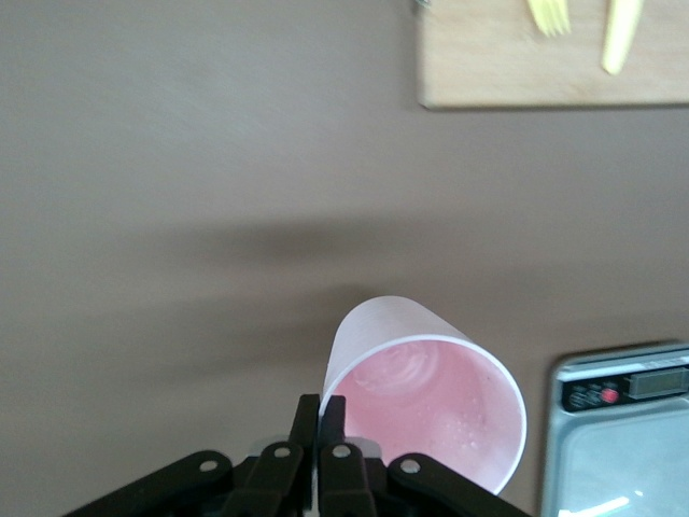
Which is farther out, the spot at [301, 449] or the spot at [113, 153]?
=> The spot at [113, 153]
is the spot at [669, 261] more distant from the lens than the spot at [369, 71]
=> Yes
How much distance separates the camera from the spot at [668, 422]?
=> 35.8 cm
